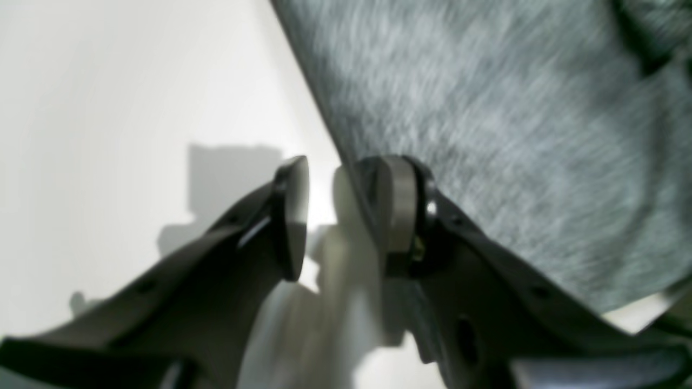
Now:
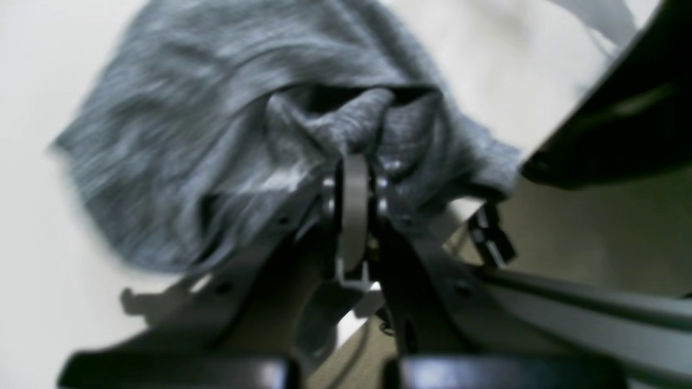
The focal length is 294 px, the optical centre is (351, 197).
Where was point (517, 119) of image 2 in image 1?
out of view
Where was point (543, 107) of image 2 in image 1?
out of view
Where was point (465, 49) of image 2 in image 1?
out of view
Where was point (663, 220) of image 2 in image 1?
out of view
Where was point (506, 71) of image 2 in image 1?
out of view
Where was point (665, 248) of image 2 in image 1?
out of view
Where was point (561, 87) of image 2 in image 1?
out of view
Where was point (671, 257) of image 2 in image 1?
out of view
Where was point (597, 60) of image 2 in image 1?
out of view
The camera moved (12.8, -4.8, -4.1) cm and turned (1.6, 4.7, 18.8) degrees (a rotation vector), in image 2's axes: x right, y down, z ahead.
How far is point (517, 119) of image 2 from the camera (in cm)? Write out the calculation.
In image 1: out of view, so can't triangulate
Depth ≈ 23.7 cm
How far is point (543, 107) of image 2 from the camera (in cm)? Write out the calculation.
In image 1: out of view, so can't triangulate
Depth ≈ 24.3 cm
